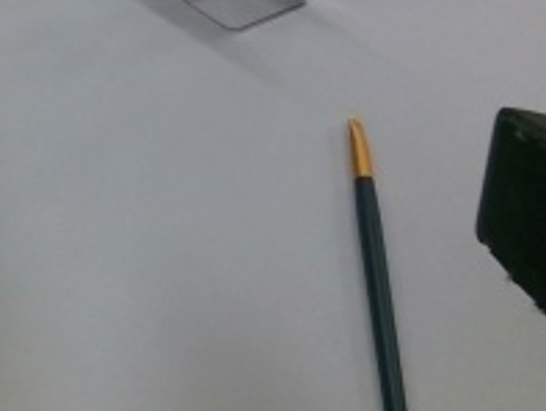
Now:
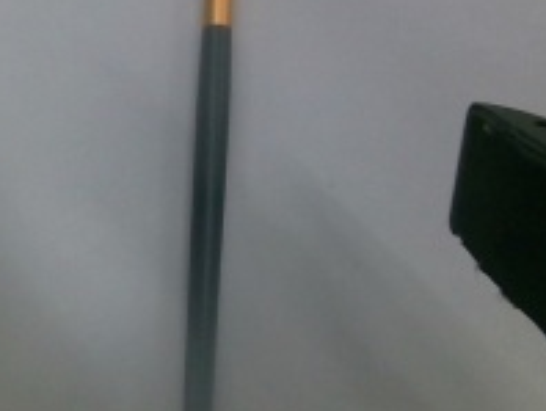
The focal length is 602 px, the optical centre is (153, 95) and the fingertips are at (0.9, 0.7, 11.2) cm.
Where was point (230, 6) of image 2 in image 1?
[370, 167]
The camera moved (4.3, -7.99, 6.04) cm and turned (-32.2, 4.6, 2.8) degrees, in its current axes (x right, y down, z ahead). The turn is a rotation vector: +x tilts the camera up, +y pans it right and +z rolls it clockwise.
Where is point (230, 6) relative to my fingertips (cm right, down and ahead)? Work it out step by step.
In image 1: (370, 167)
Lens distortion: small
Without the rotation = (370, 167) rotated by (32.2, -4.6, -2.8) degrees = (329, -199)
Shift in y = -199 - 6 = -205 px
Pixels from centre = -199 - 95 = -294 px
Depth = (focal length · move down - pixels from centre · move ahead) / shift = (602 · (-7.99) - (-294) · 6.04) / (-205) = (-4809.98 - (-1775.76)) / (-205) = -3034.22 / (-205) = 14.8 cm
Right of the camera = (x - centre x) · depth / focal length = (230 - 153) · 14.8 / 602 = 1.9 cm
Down from the camera = (y - centre y) · depth / focal length = (6 - 95) · 14.8 / 602 = -2.2 cm
From the fingertips = (right, down, depth) - fingertips = (1.9, -2.2, 14.8) - (0.9, 0.7, 11.2) = (1.0, -2.9, 3.6) cm
Between the fingers? no
